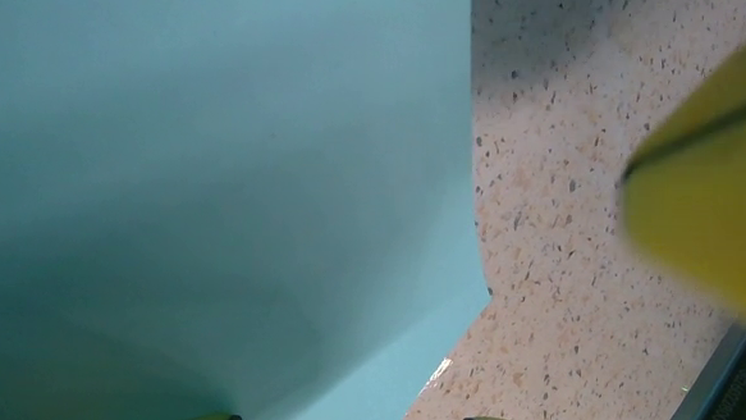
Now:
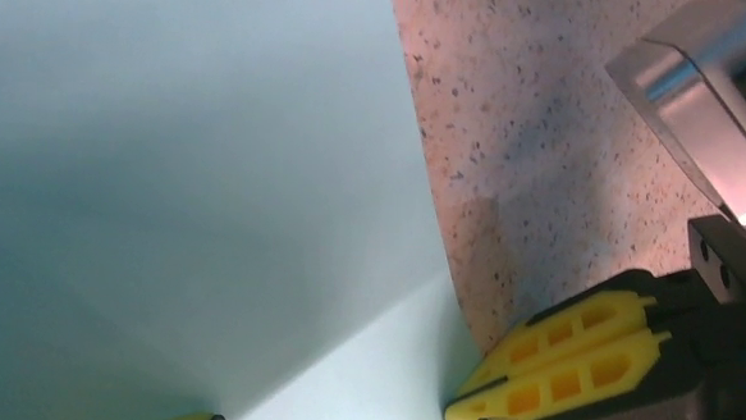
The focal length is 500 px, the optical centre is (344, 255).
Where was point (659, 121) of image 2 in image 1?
moved
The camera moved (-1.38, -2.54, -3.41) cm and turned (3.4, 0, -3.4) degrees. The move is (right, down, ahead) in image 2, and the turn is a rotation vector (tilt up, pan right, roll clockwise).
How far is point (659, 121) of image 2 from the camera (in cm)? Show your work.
In image 1: it moved, so can't triangulate
Depth ≈ 9.9 cm
